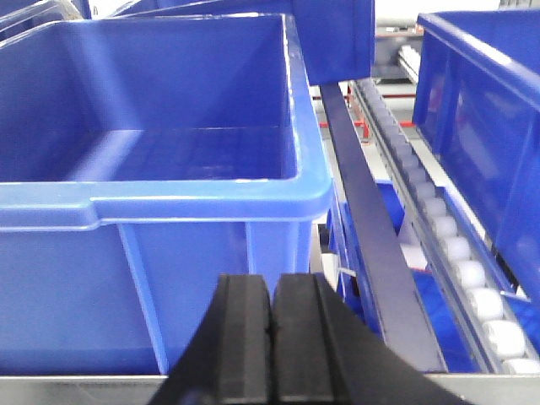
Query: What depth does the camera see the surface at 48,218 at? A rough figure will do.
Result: 21 centimeters
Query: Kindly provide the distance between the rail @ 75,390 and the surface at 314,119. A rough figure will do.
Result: 24 centimeters
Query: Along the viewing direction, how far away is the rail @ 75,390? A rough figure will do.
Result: 28 centimeters
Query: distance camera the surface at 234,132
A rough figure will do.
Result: 65 centimeters
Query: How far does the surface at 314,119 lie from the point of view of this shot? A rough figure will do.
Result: 28 centimeters
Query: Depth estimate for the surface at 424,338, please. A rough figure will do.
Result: 33 centimeters
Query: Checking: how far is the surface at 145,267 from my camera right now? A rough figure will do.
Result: 25 centimeters
